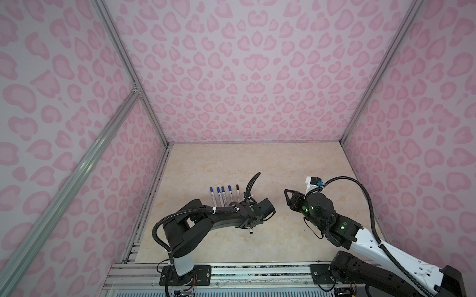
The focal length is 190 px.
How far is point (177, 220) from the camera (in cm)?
48.6
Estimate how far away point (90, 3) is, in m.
0.676
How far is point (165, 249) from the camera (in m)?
0.505
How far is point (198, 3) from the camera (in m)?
0.723
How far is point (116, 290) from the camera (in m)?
0.722
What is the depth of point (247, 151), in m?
1.195
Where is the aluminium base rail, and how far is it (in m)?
(263, 274), 0.763 m
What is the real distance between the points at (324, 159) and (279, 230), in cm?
54.8
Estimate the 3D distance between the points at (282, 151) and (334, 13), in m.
0.712
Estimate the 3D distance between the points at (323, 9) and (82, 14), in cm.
89.4
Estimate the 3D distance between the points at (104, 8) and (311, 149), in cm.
120.0
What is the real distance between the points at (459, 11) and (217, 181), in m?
1.130
